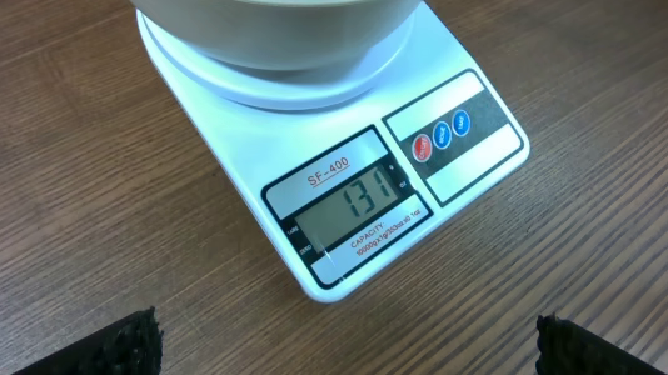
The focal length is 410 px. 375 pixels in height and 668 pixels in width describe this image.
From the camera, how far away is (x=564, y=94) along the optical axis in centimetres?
26.4

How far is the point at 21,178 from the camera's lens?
201 millimetres

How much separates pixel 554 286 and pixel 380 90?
14.6 cm

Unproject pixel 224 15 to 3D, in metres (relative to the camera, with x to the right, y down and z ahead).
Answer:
(-0.035, -0.055, 0.132)

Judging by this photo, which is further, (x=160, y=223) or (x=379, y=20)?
(x=160, y=223)

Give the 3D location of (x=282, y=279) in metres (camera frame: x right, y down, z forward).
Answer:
(-0.025, 0.045, 0.201)

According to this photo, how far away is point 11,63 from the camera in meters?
0.220

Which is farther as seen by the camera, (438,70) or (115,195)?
(438,70)

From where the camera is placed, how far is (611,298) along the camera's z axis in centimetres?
22.2

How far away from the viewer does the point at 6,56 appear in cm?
22.1

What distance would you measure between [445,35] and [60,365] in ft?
0.759

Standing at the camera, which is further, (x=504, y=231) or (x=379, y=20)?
(x=504, y=231)

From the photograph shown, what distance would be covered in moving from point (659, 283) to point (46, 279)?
1.074ft

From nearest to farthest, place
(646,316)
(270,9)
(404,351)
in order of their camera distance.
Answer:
(270,9)
(404,351)
(646,316)

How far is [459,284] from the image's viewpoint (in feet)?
0.695

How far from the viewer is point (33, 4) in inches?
9.17

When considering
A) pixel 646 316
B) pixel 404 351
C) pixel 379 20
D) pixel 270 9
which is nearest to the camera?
pixel 270 9

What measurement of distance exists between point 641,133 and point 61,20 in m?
0.365

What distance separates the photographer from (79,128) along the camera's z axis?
0.213 metres

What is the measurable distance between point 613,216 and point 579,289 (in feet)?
0.181

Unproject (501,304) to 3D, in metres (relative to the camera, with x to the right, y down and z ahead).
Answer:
(0.090, 0.063, 0.211)

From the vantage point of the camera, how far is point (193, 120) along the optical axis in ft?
0.658

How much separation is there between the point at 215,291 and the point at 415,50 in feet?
0.543
